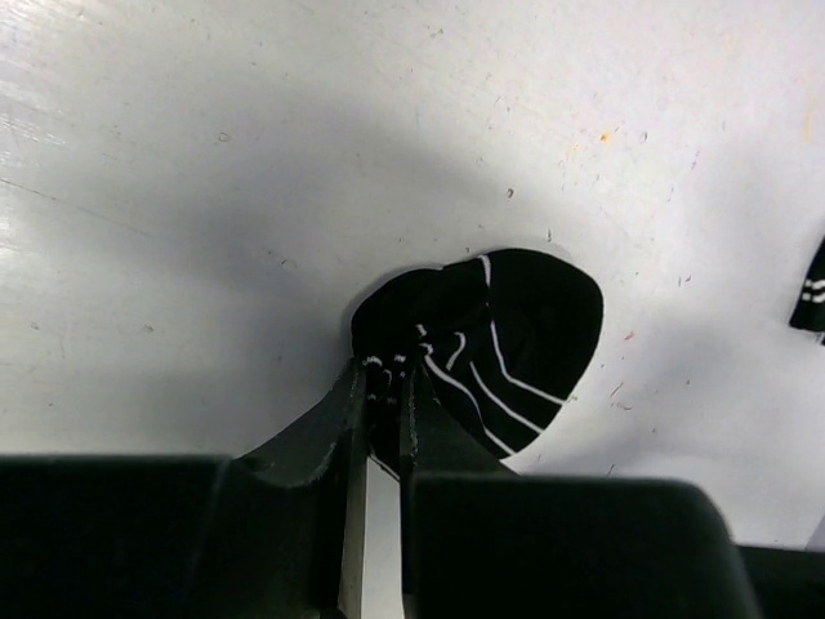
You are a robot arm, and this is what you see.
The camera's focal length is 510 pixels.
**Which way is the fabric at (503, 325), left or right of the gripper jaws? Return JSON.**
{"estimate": "right"}

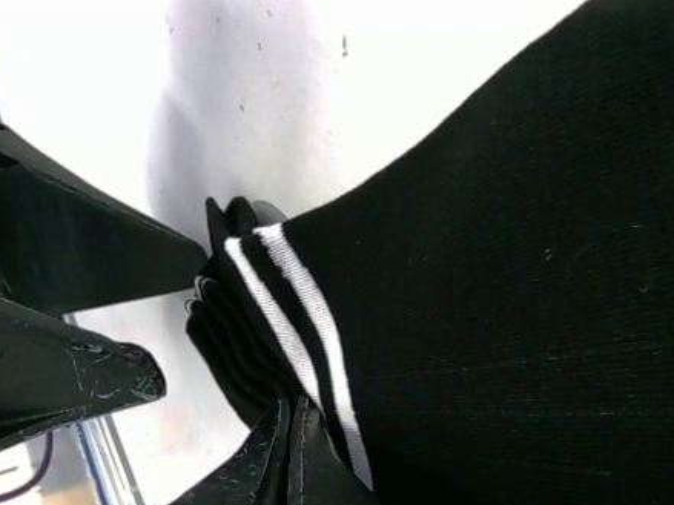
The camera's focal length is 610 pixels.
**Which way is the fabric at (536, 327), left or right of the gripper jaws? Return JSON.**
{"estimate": "right"}

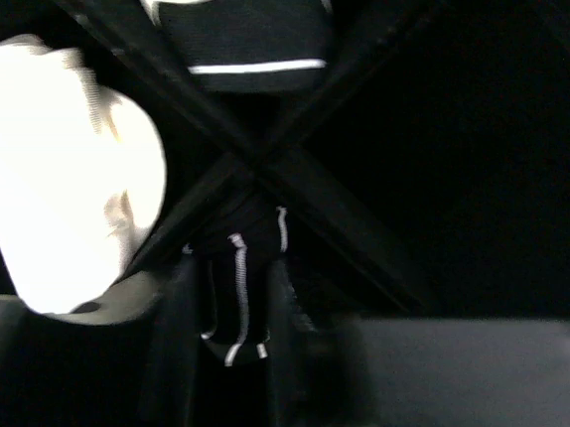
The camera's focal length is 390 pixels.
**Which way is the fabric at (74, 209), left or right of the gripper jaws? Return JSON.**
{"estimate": "left"}

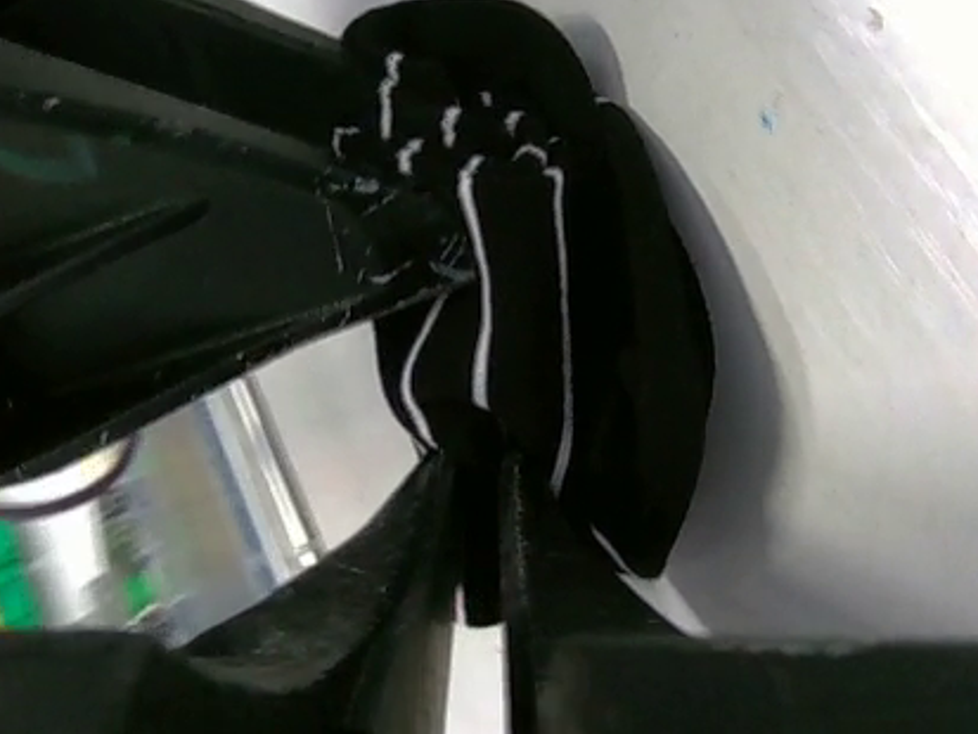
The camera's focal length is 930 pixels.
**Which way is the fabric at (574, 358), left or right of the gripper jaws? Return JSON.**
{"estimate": "right"}

